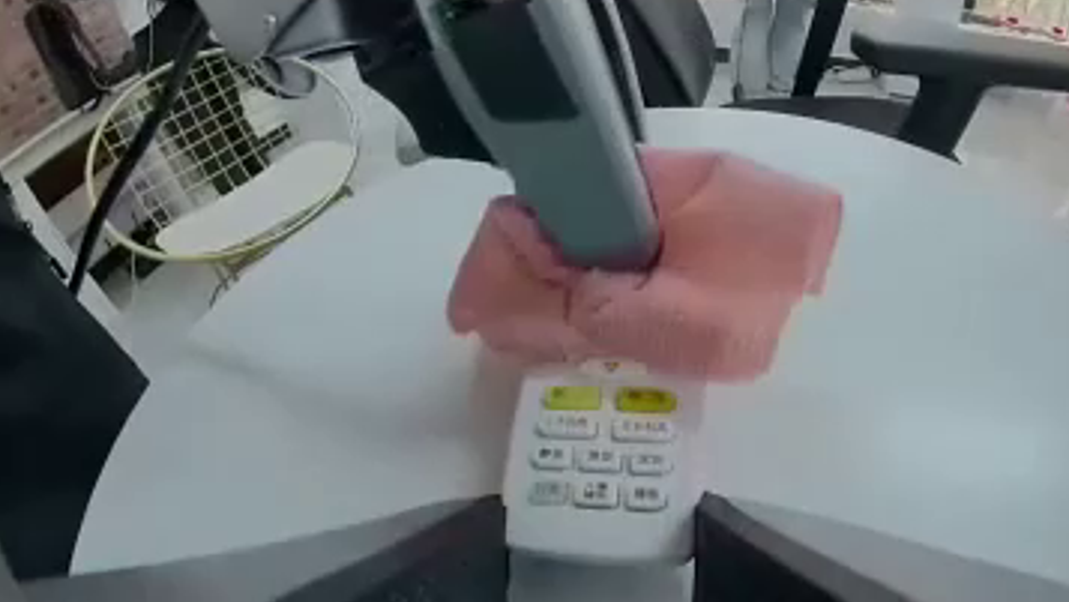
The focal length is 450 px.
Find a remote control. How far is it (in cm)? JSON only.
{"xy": [603, 450], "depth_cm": 11.0}
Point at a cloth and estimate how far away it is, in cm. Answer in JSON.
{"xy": [717, 259], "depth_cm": 11.5}
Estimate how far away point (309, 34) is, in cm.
10.1
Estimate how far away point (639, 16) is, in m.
0.432
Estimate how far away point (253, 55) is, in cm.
10.3
